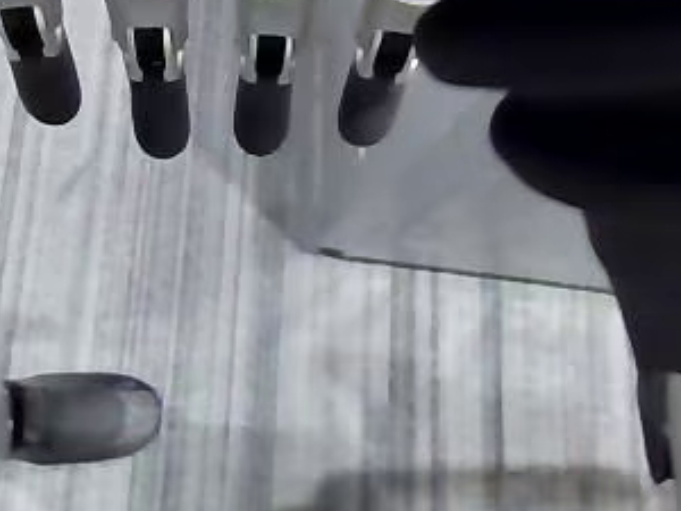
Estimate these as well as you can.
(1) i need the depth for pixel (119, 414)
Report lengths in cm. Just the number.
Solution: 52
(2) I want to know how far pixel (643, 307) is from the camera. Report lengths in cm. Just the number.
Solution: 8
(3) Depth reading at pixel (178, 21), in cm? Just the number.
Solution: 14
